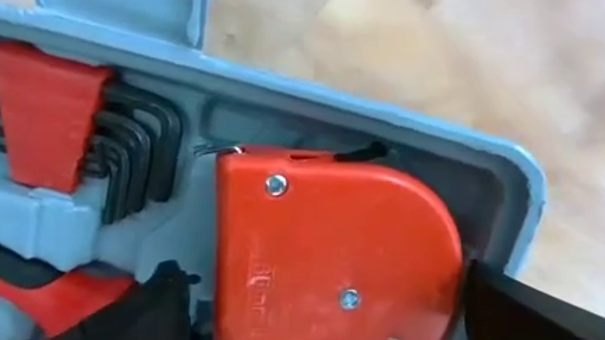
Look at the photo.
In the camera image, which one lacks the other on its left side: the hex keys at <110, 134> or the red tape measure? The hex keys.
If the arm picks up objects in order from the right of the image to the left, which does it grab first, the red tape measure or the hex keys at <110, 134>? The red tape measure.
